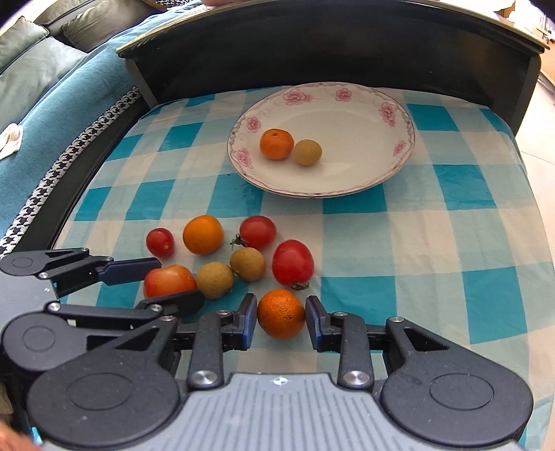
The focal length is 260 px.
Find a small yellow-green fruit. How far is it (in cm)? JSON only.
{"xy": [247, 262], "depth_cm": 18.6}
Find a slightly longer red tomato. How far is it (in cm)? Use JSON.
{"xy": [291, 263], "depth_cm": 17.6}
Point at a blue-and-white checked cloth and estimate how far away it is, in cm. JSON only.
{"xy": [444, 246], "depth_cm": 17.4}
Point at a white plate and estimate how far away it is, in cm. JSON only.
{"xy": [365, 133], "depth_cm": 24.1}
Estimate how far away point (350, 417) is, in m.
0.043
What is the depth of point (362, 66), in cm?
26.8
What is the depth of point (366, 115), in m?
0.249
